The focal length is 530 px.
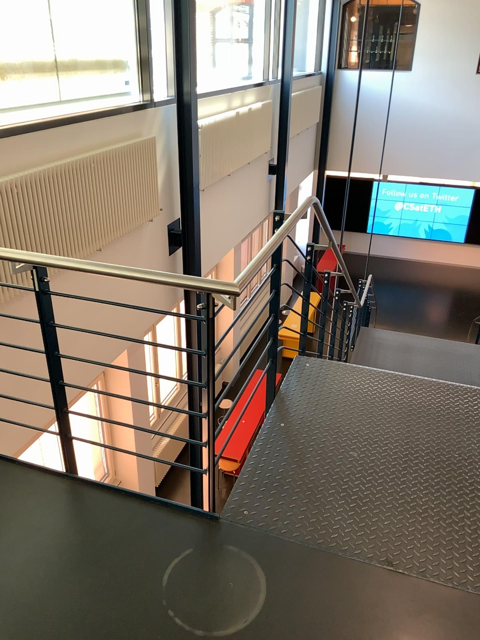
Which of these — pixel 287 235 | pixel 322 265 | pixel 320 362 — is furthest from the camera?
pixel 322 265

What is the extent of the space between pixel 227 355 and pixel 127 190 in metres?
3.21

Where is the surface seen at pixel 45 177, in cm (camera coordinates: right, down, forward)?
(-130, -91, 356)

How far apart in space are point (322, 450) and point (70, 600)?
3.87 feet

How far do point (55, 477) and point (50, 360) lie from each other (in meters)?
0.50

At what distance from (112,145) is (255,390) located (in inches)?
111

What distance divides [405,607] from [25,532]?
53.3 inches

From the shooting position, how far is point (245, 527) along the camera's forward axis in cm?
200

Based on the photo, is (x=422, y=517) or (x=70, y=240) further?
(x=70, y=240)

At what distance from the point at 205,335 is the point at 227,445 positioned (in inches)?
23.2

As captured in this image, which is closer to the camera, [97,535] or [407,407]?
[97,535]

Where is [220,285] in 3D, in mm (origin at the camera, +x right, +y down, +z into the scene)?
(-58, -85, 1615)

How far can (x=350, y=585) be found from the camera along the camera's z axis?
1.78m

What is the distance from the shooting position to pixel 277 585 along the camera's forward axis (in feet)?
5.82

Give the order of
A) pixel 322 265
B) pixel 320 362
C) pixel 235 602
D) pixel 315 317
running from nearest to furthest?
pixel 235 602
pixel 320 362
pixel 322 265
pixel 315 317

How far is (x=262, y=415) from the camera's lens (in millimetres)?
2574

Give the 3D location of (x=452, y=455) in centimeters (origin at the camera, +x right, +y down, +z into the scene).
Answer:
(95, 63, 236)

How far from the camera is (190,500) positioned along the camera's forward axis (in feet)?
6.86

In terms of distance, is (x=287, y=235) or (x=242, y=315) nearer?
(x=242, y=315)

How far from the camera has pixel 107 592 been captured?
174 cm

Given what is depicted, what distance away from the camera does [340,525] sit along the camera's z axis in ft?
6.58

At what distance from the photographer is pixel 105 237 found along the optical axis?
4.41 m

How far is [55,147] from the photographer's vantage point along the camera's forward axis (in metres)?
3.76
